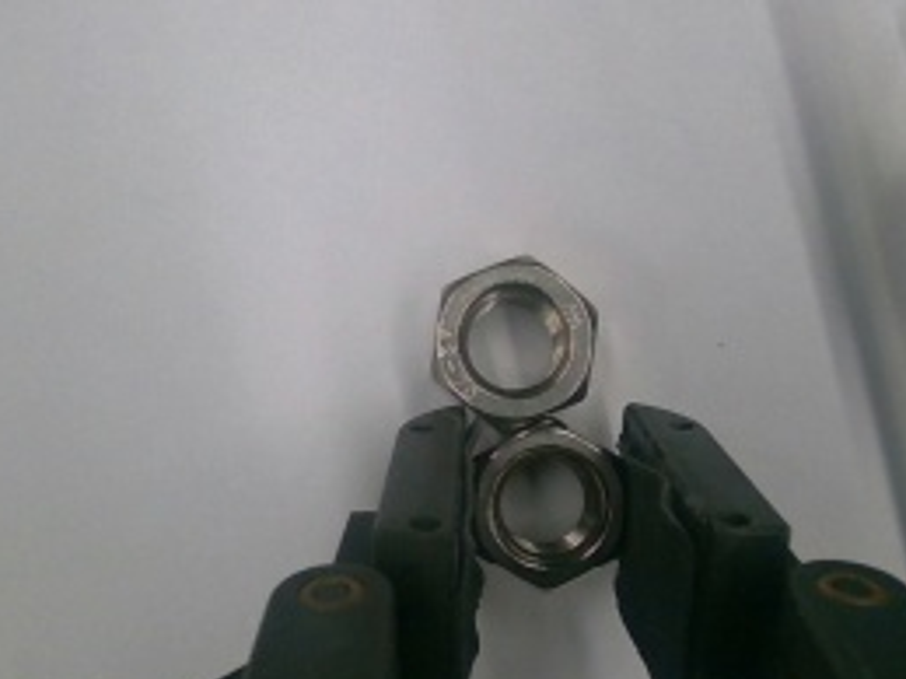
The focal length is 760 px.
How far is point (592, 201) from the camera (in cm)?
11.2
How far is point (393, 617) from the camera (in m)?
0.06
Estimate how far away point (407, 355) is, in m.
0.11
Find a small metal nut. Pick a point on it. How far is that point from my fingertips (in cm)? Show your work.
Where the fingertips would meet: at (538, 464), depth ≈ 11.2 cm
Small metal nut: at (512, 285), depth ≈ 10.2 cm
Ahead = object depth − fingertip depth = 10.2 − 11.2 = -1.0 cm
Right of the fingertips ≈ -0.4 cm
Down from the fingertips ≈ -2.4 cm
Straight-line distance = √(ahead² + right² + down²) = √((-1.0)² + (-0.4)² + (-2.4)²) = 2.6 cm
